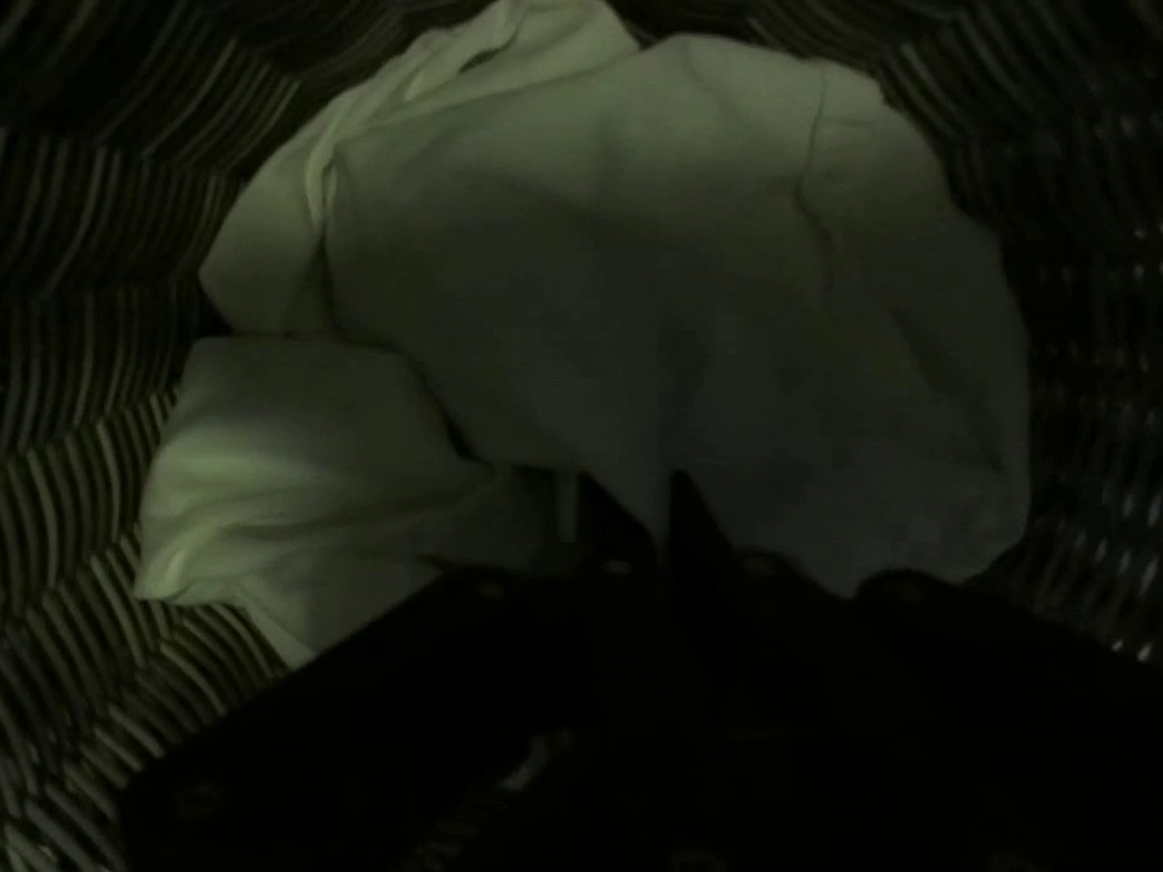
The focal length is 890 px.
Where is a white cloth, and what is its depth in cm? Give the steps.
Position in the image: (660, 252)
Edge pixels: (319, 115), (1026, 418)
Size in pixels = √((1026 − 319)² + (418 − 115)²) = 769 px
Actual size ≈ 16.6 cm
Distance = focal length × actual size ÷ size in pixels = 890 × 16.6 ÷ 769 = 19.2 cm
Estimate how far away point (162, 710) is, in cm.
19.0
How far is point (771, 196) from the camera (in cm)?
18.5
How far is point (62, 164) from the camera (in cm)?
13.8
